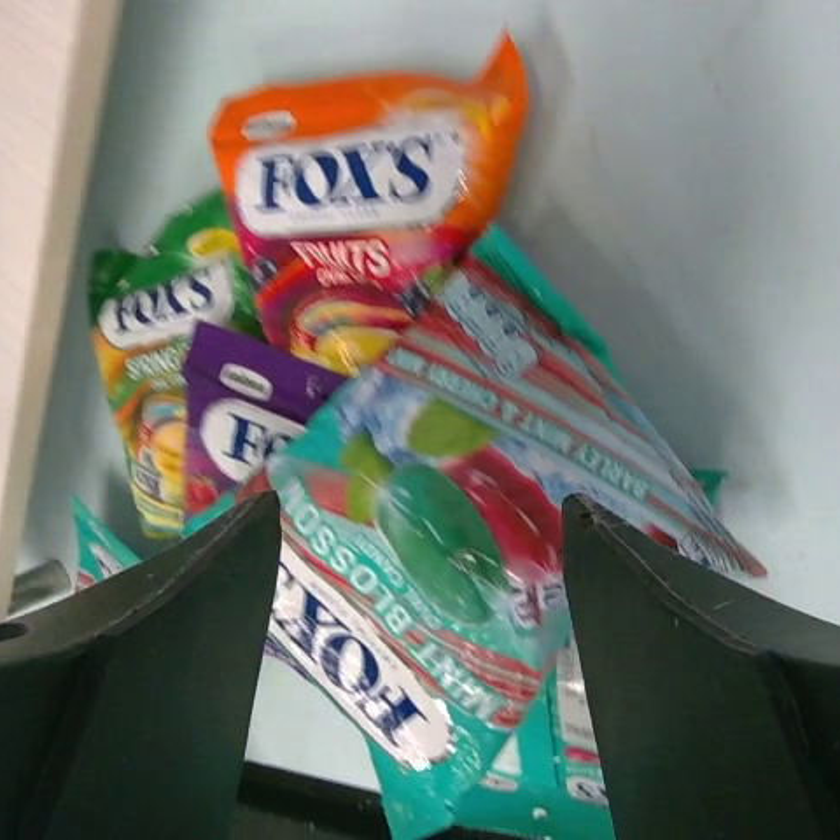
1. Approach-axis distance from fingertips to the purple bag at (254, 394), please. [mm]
Approx. 108 millimetres
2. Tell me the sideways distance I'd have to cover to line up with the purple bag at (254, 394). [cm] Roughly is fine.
7 centimetres left
